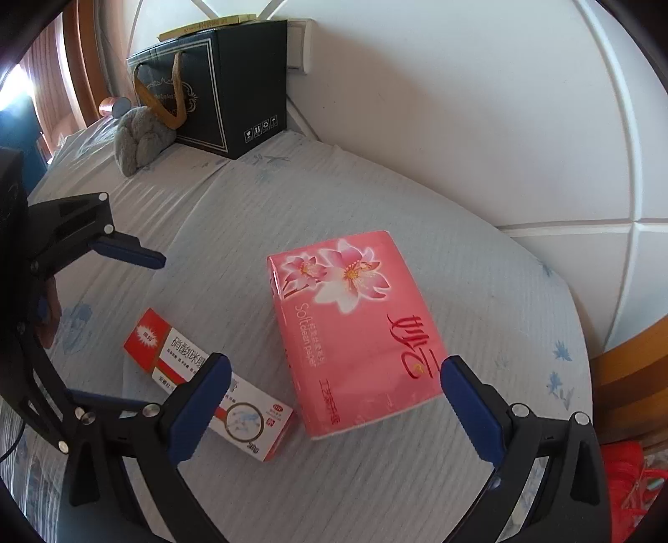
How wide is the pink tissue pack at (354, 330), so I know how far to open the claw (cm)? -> It measures about 8.5 cm.
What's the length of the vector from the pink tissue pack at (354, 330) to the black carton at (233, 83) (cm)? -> Estimated: 28.8 cm.
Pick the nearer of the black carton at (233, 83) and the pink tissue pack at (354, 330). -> It's the pink tissue pack.
